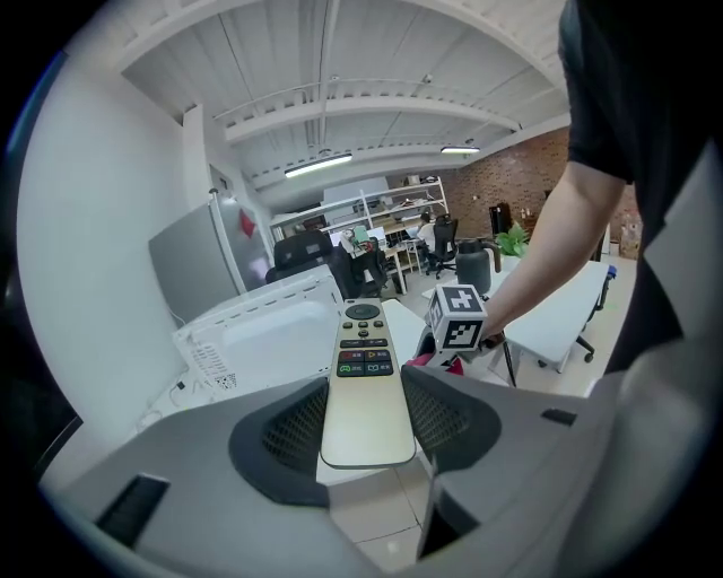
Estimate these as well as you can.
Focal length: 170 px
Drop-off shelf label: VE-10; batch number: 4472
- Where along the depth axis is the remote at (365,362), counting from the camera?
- 10 cm
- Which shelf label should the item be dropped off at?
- The item should be dropped off at shelf label VE-10.
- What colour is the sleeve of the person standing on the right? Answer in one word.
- Black
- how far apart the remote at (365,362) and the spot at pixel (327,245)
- 98 cm
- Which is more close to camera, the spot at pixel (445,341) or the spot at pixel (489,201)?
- the spot at pixel (445,341)
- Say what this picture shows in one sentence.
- A gripper holds a light-coloured remote control in an office while a person on the right reaches out with one arm.
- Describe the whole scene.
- A gripper holds a pale remote control in the foreground of a bright office with white tables, black office chairs and shelving. A person in a dark short-sleeved top stands on the right, reaching toward a cube with black and white marker patterns. Behind them are a brick wall, a green plant and a white ceiling with strip lights.
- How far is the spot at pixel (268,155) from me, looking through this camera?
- 215 cm
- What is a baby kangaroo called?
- A joey
